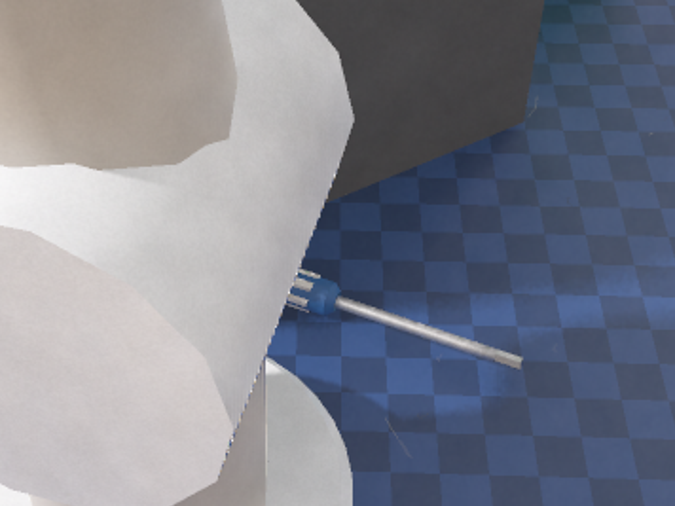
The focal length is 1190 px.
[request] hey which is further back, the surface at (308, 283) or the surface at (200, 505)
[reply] The surface at (308, 283).
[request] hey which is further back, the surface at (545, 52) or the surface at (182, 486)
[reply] The surface at (545, 52).
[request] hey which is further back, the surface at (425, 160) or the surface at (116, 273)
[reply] The surface at (425, 160).
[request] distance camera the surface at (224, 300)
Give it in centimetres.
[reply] Around 25.2 centimetres.
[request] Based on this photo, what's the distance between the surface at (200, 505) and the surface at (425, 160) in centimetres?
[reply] Around 25.1 centimetres.
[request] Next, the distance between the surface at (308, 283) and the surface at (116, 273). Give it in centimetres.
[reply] Around 24.7 centimetres.
